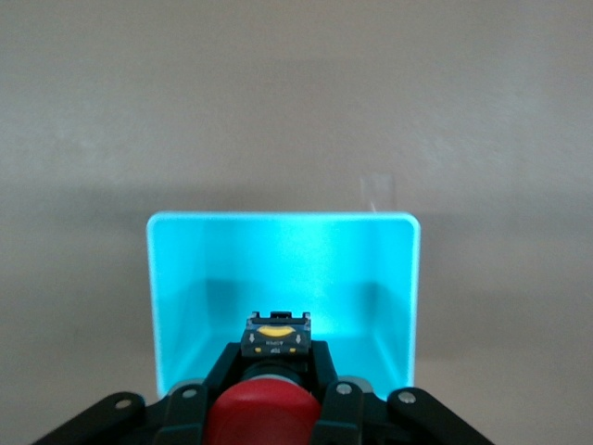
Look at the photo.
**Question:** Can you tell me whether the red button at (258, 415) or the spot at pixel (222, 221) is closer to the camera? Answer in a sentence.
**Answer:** Of the red button at (258, 415) and the spot at pixel (222, 221), the one in front from the camera's view is the red button at (258, 415).

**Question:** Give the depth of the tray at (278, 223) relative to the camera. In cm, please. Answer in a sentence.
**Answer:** Along the camera's viewing axis, the tray at (278, 223) is 25.8 centimetres out.

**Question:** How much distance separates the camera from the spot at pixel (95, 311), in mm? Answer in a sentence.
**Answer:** From the lens, the spot at pixel (95, 311) is about 271 millimetres away.

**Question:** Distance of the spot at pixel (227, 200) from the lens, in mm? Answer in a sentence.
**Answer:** From the viewpoint of this photo, the spot at pixel (227, 200) is 256 millimetres away.

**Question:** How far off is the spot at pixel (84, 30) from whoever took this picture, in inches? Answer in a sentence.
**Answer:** The depth of the spot at pixel (84, 30) is 9.5 inches.

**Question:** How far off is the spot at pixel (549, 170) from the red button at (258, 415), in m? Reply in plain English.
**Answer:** Straight-line distance, the red button at (258, 415) to the spot at pixel (549, 170): 0.252 metres.

